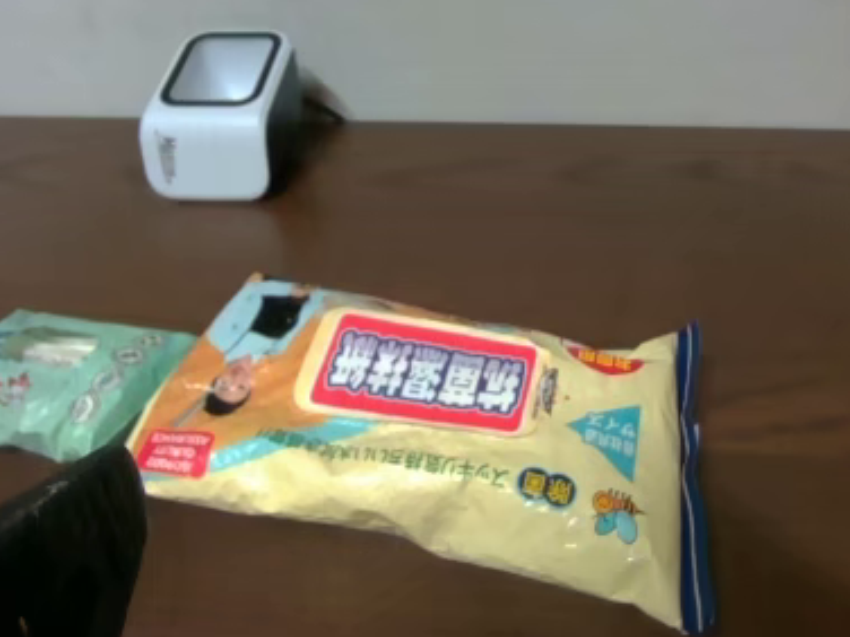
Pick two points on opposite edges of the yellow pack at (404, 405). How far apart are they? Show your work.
True size ≈ 19.8 cm
Edge pixels: (194, 352), (695, 479)
Size in pixels = √((695 - 194)² + (479 - 352)²) = 517 px
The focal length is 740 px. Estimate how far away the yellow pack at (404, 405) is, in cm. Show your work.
Depth = focal length × true size / size in pixels = 740 × 19.8 / 517 = 28.3 cm
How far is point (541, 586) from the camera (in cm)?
25.6
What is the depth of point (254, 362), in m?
0.289
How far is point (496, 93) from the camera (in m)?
0.590
